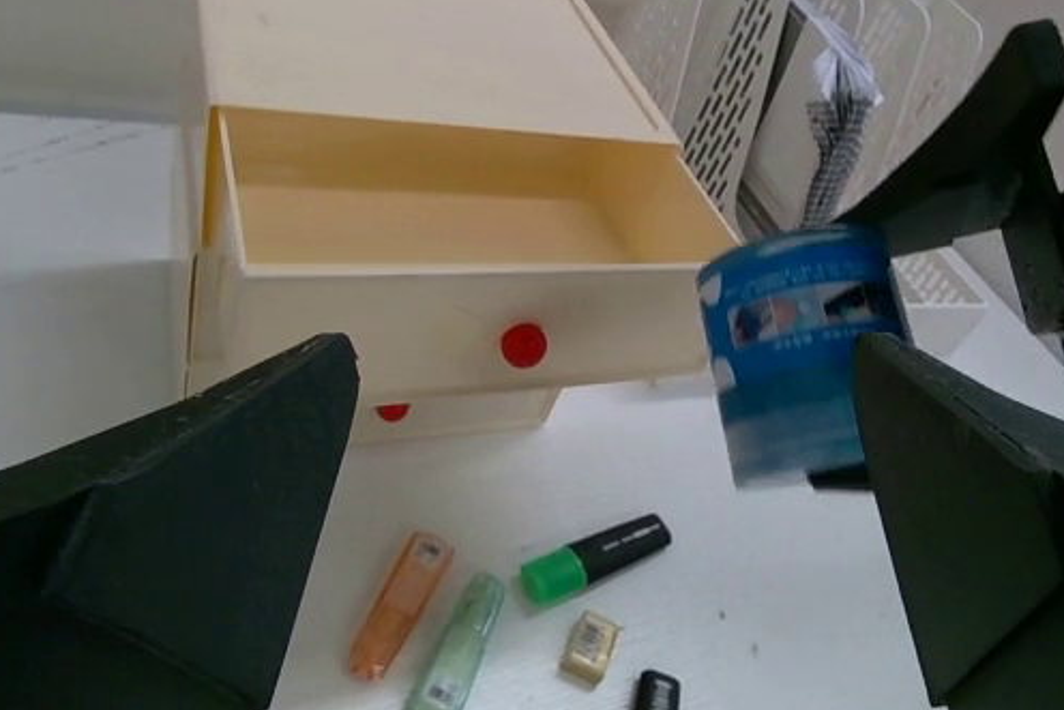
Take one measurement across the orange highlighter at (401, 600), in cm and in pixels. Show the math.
Physical size ≈ 8.3 cm
Opposite edges: (357, 679), (438, 537)
Size in the image = √((438 − 357)² + (679 − 537)²) = 163 px
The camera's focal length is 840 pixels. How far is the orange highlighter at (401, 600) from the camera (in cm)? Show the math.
Distance from the camera = focal length × physical size / size in the image = 840 × 8.3 / 163 = 42.8 cm
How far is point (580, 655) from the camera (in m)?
0.456
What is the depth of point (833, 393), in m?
0.235
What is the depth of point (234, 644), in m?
0.107
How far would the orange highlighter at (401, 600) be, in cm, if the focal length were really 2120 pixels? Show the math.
Distance from the camera = focal length × physical size / size in the image = 2120 × 8.3 / 163 = 108.0 cm
